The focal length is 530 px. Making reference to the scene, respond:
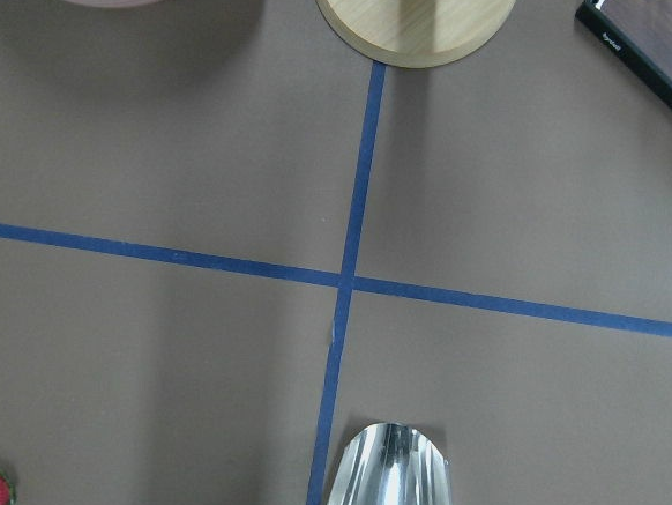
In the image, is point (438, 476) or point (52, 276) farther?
point (52, 276)

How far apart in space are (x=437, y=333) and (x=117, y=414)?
235 mm

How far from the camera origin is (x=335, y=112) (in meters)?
0.38

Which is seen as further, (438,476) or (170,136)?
(170,136)

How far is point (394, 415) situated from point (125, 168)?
26.1 cm

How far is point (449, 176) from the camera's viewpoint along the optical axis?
1.249ft

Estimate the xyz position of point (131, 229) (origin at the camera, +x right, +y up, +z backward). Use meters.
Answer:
(-0.147, 0.017, -0.385)

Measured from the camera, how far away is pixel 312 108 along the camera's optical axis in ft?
1.26

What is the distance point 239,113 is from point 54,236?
15.9 cm

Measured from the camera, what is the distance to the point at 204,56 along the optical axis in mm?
387

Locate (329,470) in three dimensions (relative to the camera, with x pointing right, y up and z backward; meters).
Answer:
(-0.004, -0.155, -0.377)

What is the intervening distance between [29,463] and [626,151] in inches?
18.96

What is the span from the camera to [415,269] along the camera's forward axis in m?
0.38

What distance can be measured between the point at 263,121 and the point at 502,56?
6.98 inches

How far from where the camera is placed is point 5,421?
1.259ft

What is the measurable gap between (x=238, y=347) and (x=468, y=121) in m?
0.23

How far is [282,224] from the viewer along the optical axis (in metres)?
0.38

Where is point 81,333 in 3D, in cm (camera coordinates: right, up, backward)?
(-18.2, -5.8, -38.4)

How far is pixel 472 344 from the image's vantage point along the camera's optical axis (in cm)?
37.7

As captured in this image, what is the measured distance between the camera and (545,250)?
37.8 centimetres
